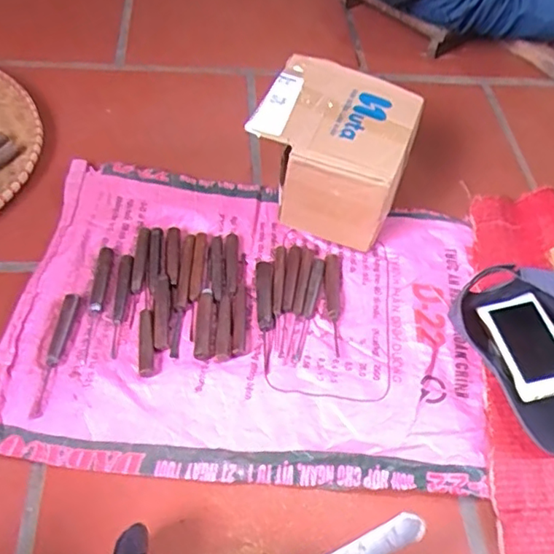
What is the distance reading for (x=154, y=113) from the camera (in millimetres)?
971

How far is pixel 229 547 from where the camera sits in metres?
0.640

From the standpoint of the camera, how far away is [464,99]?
1.149 m

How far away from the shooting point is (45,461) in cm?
67.3

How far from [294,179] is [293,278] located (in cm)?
14.5

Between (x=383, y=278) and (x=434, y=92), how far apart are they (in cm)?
46.0

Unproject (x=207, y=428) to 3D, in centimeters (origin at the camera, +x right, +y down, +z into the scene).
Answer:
(-8.7, 19.0, 71.7)

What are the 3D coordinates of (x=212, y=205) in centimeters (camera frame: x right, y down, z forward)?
(-10.3, -11.5, 91.6)

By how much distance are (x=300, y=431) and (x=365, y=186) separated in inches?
13.42

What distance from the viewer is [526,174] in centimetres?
108.1

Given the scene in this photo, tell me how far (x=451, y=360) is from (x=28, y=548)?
575 mm

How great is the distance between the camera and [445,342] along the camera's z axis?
81.7 cm

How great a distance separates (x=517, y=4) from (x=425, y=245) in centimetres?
55.7

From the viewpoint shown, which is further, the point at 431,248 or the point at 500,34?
the point at 500,34

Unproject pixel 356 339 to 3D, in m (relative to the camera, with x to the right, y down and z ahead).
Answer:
(0.112, 0.089, 0.813)

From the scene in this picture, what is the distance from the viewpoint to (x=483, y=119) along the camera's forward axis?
1125 millimetres

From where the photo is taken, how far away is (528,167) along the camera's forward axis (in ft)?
3.575

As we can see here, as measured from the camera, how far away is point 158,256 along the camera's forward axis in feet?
2.772

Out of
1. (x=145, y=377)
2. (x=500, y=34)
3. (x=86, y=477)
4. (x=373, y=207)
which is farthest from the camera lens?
(x=500, y=34)

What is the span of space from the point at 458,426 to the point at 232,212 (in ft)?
1.518

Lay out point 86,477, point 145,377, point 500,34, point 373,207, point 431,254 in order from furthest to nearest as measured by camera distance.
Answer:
point 500,34
point 431,254
point 373,207
point 145,377
point 86,477

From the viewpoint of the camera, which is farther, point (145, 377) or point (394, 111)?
point (394, 111)

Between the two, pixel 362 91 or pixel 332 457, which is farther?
pixel 362 91
